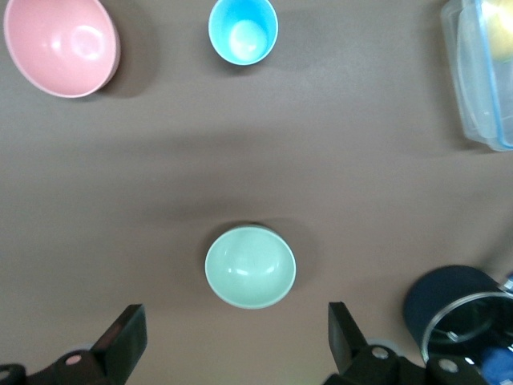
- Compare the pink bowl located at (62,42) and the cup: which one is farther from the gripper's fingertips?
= pink bowl
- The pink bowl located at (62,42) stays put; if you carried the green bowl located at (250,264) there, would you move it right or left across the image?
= left
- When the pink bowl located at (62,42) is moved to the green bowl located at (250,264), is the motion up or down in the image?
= down
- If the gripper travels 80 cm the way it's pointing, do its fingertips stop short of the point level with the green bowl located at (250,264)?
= no
